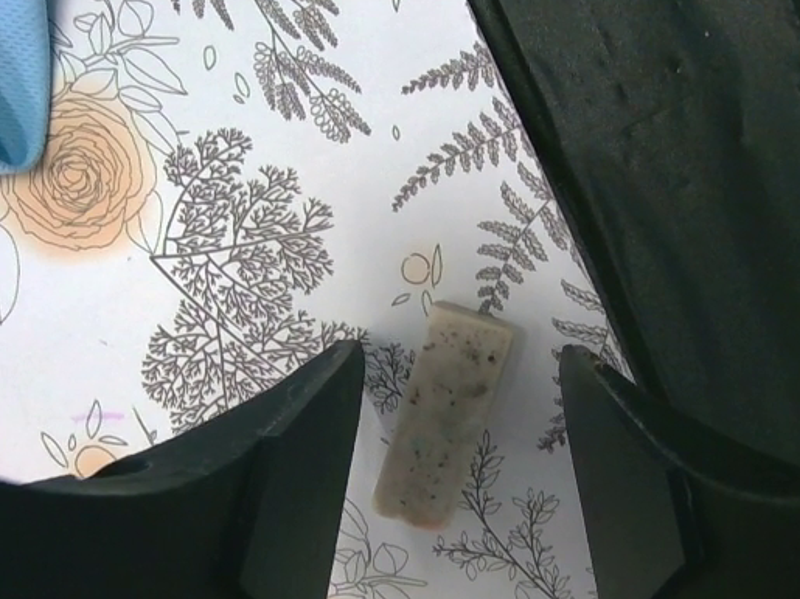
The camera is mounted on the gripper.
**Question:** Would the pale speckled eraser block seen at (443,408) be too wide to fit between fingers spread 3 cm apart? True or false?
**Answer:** false

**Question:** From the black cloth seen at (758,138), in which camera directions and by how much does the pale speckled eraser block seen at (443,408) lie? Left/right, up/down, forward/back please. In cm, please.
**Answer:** 7.5 cm left, then 6.4 cm down, then 0.0 cm back

